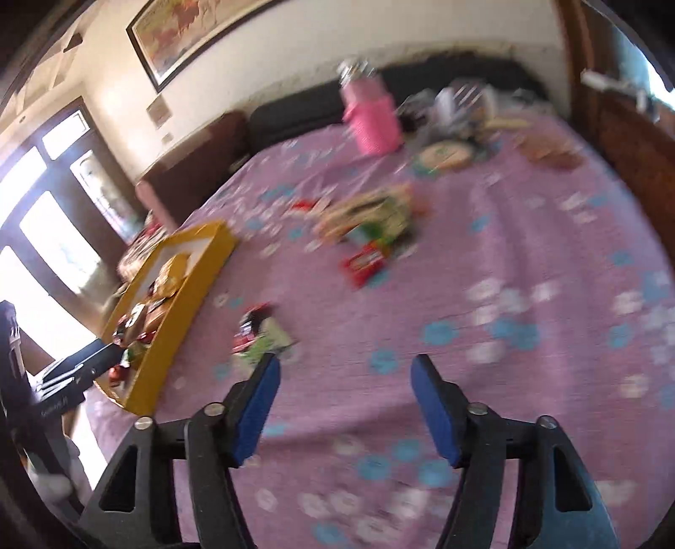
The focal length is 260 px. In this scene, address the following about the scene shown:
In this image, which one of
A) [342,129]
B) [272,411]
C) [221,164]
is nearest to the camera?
[272,411]

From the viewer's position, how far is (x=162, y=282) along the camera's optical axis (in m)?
0.315

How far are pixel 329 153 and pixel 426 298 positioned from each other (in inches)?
17.30

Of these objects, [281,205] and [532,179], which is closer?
[532,179]

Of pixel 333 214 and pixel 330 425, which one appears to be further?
pixel 333 214

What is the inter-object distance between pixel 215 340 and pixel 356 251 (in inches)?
7.50

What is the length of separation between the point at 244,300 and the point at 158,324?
0.522 feet

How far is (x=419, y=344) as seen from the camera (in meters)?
0.194

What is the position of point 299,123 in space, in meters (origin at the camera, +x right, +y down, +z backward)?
(-0.279, -1.030, -1.350)

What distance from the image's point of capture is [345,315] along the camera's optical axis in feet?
0.769

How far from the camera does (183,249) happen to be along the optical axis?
438mm

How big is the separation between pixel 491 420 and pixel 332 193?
366mm

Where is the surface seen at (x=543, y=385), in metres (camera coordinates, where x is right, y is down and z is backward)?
(0.139, 0.066, -0.133)

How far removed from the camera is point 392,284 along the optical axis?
23.8 centimetres

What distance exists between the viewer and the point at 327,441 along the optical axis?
0.166m

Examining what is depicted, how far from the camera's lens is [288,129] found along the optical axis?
4.539ft

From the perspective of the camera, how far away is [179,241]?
0.437m
